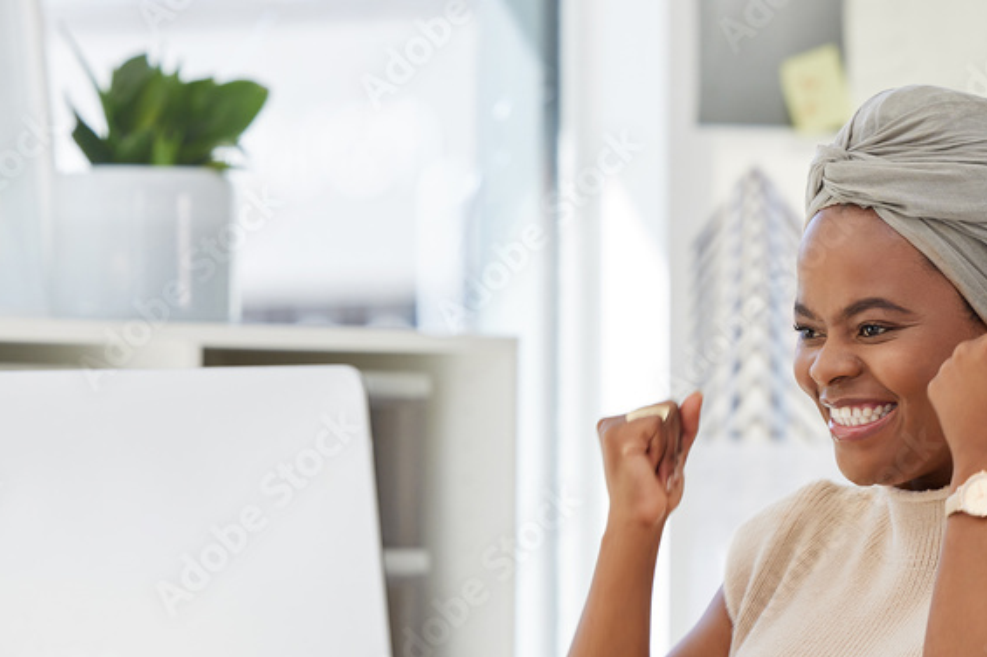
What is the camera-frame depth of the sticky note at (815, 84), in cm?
664.8
